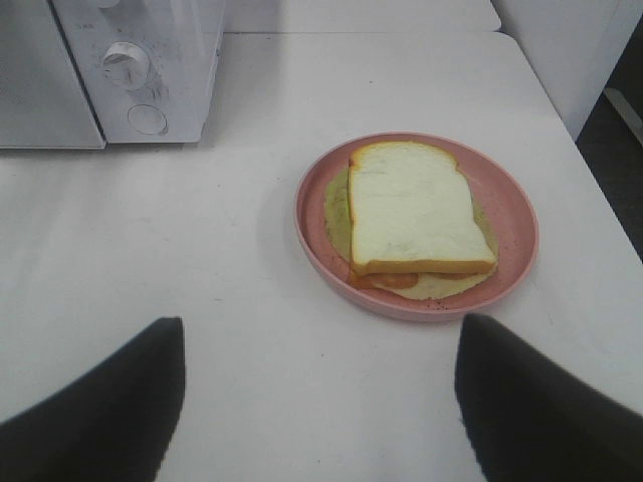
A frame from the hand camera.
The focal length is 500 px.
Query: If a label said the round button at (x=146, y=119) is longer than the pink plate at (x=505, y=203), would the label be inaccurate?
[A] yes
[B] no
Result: A
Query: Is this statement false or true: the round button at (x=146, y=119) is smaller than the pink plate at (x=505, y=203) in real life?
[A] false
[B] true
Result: B
